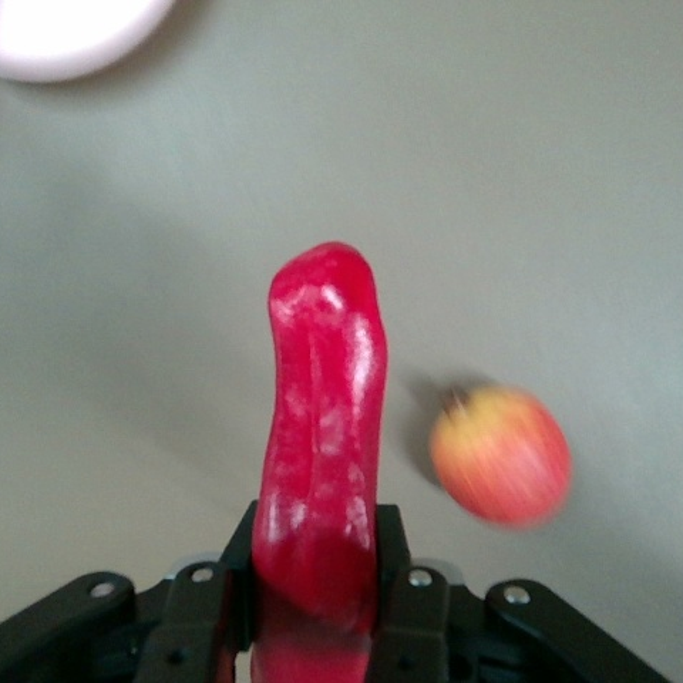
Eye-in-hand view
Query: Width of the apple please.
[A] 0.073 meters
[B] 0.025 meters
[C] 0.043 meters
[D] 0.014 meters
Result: [A]
